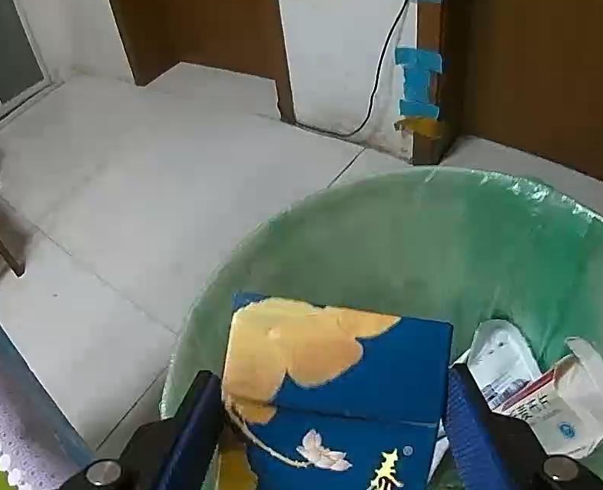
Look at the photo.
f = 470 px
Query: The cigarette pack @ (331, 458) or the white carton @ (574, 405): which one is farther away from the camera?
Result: white carton
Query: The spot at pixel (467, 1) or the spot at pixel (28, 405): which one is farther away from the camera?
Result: spot at pixel (467, 1)
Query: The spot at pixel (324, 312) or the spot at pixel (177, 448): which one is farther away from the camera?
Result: spot at pixel (324, 312)
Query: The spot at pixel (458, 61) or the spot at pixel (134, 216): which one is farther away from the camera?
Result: spot at pixel (134, 216)
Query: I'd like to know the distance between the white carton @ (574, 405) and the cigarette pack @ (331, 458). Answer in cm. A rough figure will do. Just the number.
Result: 19
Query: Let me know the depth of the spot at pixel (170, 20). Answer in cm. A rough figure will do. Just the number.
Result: 193
